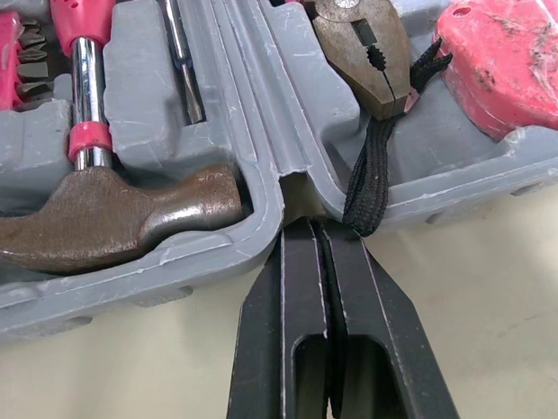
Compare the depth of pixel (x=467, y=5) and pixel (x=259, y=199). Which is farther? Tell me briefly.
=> Out of pixel (x=467, y=5) and pixel (x=259, y=199), the one further from the camera is pixel (x=467, y=5).
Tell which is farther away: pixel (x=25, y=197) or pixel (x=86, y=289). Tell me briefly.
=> Seen from the camera, of pixel (x=25, y=197) and pixel (x=86, y=289) the further one is pixel (x=25, y=197).
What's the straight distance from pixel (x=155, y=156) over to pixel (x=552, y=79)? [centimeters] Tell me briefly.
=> The real-world distance between pixel (x=155, y=156) and pixel (x=552, y=79) is approximately 10.7 cm.
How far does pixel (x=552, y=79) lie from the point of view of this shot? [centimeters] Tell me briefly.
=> The z-distance from the camera to pixel (x=552, y=79) is 9.1 cm.
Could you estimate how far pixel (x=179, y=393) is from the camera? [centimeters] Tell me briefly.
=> In camera coordinates, pixel (x=179, y=393) has a depth of 8.8 cm.
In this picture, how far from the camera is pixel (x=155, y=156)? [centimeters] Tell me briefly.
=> Along the camera's viewing axis, pixel (x=155, y=156) is 9.7 cm out.
